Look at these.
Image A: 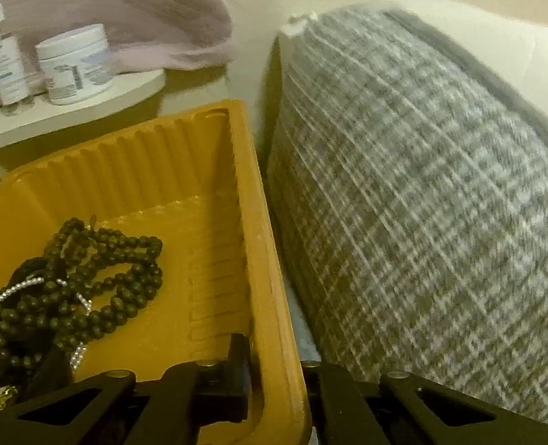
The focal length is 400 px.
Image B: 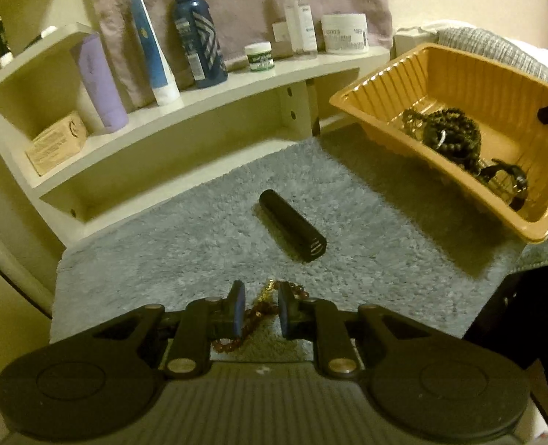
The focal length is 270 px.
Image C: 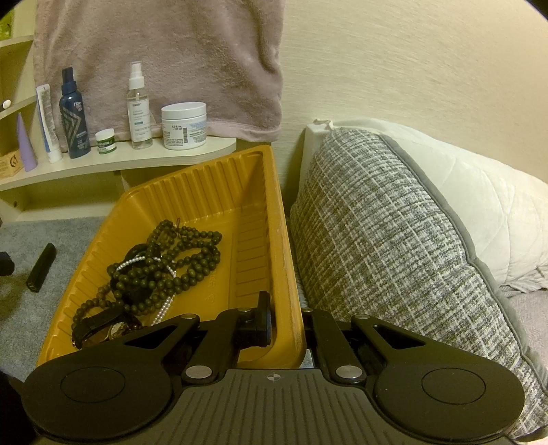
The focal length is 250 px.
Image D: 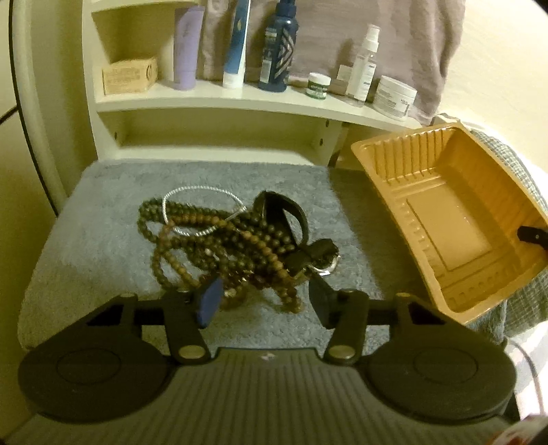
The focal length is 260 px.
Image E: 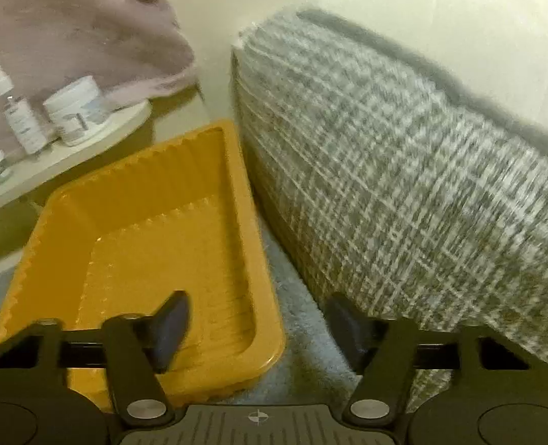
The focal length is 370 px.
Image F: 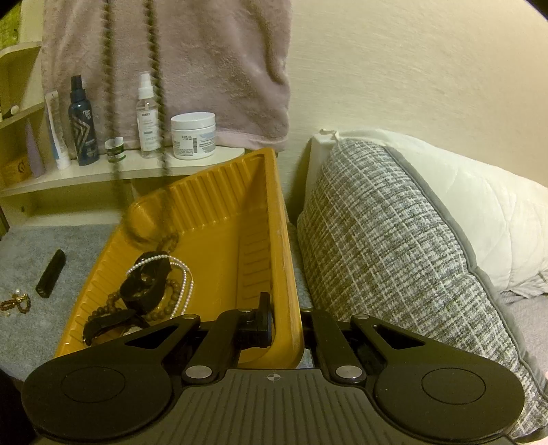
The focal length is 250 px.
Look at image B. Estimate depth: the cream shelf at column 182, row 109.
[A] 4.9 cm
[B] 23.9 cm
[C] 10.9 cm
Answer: [B]
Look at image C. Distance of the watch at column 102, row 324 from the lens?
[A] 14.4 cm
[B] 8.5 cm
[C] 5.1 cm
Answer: [A]
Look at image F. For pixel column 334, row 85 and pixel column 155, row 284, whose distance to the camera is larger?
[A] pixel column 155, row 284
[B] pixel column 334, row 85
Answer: [B]
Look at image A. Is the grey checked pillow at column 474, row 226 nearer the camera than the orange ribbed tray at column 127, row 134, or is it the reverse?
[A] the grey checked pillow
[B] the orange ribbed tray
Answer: [A]
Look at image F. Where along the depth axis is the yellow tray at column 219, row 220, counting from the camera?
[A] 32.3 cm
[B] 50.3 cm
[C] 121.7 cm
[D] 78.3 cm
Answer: [A]
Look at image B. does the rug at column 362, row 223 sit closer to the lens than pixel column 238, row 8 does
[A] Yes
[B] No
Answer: [A]
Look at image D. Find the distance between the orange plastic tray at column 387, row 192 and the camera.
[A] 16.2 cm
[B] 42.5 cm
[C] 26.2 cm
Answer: [C]
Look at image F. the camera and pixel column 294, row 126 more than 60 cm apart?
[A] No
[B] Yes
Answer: [A]
